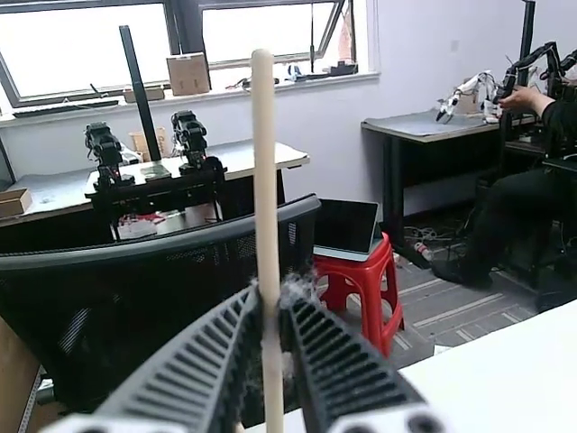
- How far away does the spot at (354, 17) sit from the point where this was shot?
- about 82.0 inches
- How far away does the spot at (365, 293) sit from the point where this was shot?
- about 52.3 inches
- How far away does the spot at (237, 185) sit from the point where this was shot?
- about 60.3 inches
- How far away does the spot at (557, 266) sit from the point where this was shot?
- about 70.0 inches
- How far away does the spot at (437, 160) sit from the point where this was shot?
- about 85.5 inches
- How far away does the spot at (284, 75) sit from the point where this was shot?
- about 80.5 inches
